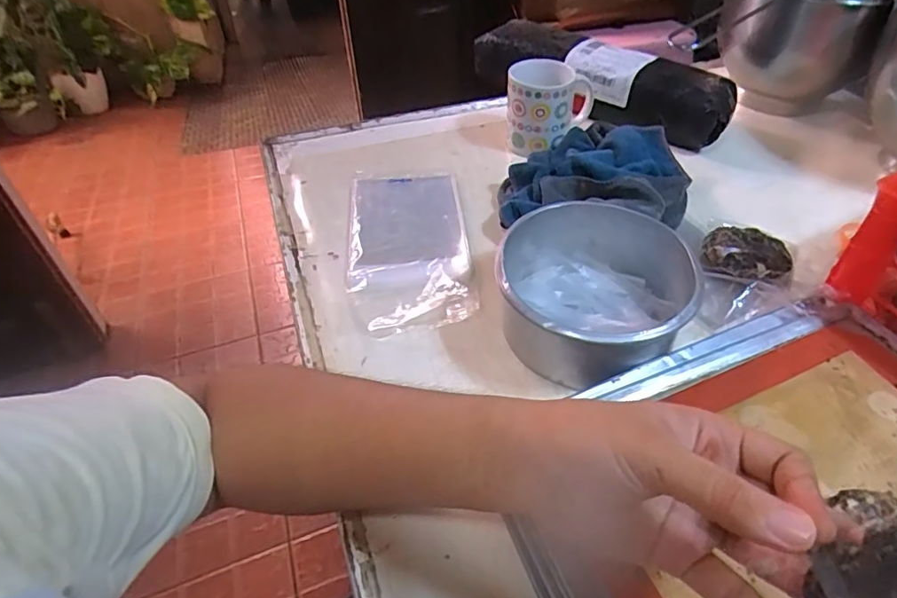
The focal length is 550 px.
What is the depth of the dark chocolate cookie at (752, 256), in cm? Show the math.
Endpoints: (700, 247), (793, 261)
Physical span ≈ 9.1 cm
Apparent span = √((793 - 700)² + (261 - 247)²) = 94 px
Distance = focal length · physical span / apparent span = 550 · 9.1 / 94 = 53.2 cm
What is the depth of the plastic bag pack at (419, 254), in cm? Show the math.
Endpoints: (397, 176), (397, 333)
Physical span ≈ 15.4 cm
Apparent span = 333 - 176 = 157 px
Distance = focal length · physical span / apparent span = 550 · 15.4 / 157 = 53.9 cm
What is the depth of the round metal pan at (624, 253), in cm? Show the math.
Endpoints: (496, 282), (703, 282)
Physical span ≈ 17.1 cm
Apparent span = 703 - 496 = 207 px
Distance = focal length · physical span / apparent span = 550 · 17.1 / 207 = 45.4 cm
